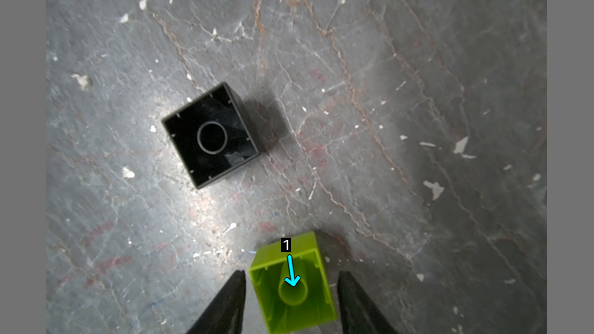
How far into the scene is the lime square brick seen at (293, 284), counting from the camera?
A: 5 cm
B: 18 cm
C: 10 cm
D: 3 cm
C
